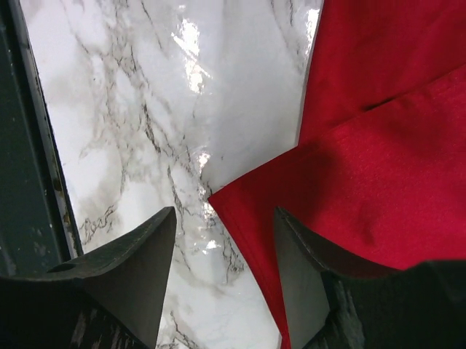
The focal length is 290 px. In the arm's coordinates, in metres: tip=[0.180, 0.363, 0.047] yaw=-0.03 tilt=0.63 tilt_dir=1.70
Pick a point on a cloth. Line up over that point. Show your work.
Cloth: at (373, 177)
Where the gripper would land: (231, 194)
Offset right in the image ≈ 0.083 m
Offset up in the image ≈ 0.014 m
Image right, in the arm's axes = (cos(yaw), sin(yaw)) = (cos(-0.03), sin(-0.03)) = (1.000, -0.030)
Image up, in the arm's axes = (-sin(yaw), cos(yaw)) = (0.030, 1.000)
Move = offset right × image right + offset up × image up = 0.083 × (1.000, -0.030) + 0.014 × (0.030, 1.000) = (0.083, 0.012) m
Goal = tip + move = (0.180, 0.363) + (0.083, 0.012) = (0.263, 0.375) m
Distance to move = √(0.083² + 0.012²) = 0.084 m
Lined up to begin with (within 0.02 m)? 0.084 ≥ 0.02, so no
